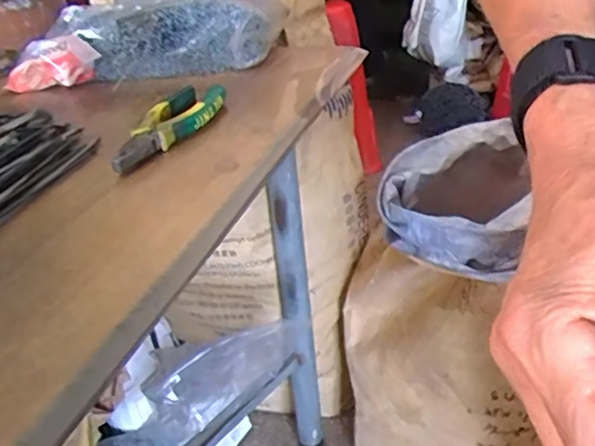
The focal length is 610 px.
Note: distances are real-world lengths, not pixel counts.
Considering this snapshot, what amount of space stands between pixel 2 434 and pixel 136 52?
46.1 cm

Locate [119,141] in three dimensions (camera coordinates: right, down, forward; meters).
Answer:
(-0.148, -0.068, 0.513)

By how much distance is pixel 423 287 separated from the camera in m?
0.822

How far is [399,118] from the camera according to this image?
2.396 metres

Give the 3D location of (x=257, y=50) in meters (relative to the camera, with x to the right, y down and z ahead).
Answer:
(-0.042, -0.183, 0.649)

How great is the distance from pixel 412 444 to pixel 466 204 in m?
0.379

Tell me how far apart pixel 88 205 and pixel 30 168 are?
83mm

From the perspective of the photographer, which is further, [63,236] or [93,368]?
[63,236]

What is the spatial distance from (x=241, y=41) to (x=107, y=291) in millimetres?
386

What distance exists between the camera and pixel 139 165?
458 millimetres

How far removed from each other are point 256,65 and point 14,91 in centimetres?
26.9

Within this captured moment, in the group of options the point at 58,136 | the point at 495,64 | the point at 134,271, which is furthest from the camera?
the point at 495,64

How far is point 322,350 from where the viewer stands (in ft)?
3.086

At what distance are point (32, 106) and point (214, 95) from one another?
26.4 cm

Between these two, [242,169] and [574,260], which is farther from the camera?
[242,169]

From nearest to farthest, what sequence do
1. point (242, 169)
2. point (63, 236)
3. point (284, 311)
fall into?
point (63, 236) → point (242, 169) → point (284, 311)

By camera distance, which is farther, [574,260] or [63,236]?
[63,236]

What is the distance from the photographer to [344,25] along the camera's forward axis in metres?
1.711

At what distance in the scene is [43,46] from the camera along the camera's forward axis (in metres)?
0.656

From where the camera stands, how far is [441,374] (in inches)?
32.05

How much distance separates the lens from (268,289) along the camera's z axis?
0.839m

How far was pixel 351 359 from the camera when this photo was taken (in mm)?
913

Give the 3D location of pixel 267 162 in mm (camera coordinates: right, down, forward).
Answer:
(-22, -45, 448)
